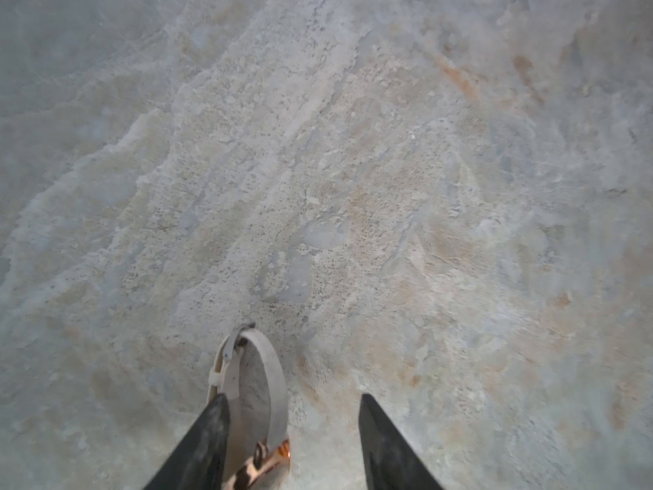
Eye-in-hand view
The z-distance from the camera to the surface at (34, 124) is 100 mm.
Between the surface at (471, 144) and the surface at (195, 286), the one lying at greater depth is the surface at (471, 144).
The surface at (201, 175) appears at a camera distance of 116 mm.
